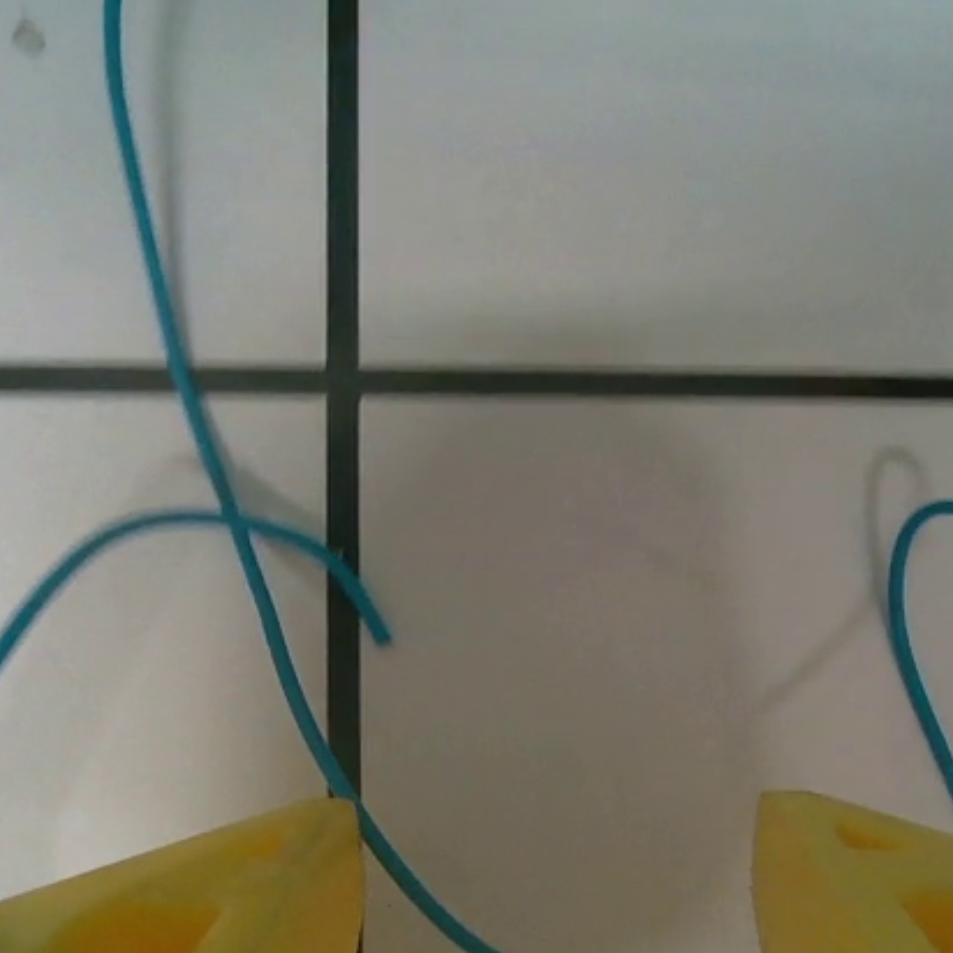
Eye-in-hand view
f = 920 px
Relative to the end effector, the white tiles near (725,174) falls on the right.
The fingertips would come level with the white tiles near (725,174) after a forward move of 5.9 cm.
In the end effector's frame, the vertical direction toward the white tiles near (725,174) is up.
